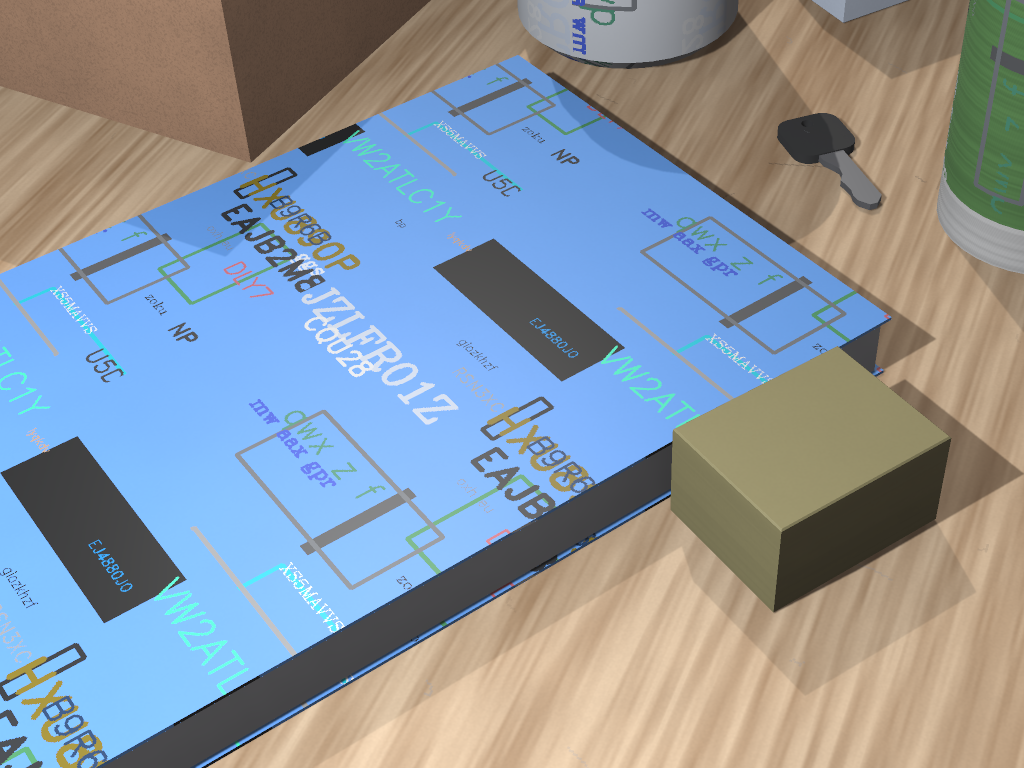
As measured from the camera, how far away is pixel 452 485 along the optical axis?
39.3cm

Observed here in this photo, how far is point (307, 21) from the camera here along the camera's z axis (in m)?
0.534

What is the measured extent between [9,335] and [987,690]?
265 mm

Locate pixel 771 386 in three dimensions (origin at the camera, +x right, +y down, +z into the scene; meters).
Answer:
(0.063, 0.001, 0.400)

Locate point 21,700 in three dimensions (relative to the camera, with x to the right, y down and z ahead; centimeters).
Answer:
(-10.5, 6.8, 35.2)

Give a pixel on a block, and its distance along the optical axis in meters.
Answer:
[807, 476], 0.377 meters

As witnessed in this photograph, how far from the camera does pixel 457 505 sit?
38.8 centimetres

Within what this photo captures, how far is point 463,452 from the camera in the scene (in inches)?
15.78

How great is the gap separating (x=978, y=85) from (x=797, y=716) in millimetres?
188

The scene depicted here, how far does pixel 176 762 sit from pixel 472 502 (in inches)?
3.52

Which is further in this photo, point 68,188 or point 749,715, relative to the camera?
point 68,188

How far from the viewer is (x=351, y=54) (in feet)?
1.848

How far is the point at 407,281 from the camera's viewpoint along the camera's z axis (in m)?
0.450

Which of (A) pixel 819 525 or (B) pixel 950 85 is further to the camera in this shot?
(B) pixel 950 85

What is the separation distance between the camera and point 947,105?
536mm

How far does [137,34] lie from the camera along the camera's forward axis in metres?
0.518

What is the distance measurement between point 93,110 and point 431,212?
14.9 cm

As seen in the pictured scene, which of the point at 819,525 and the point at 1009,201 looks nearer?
the point at 819,525
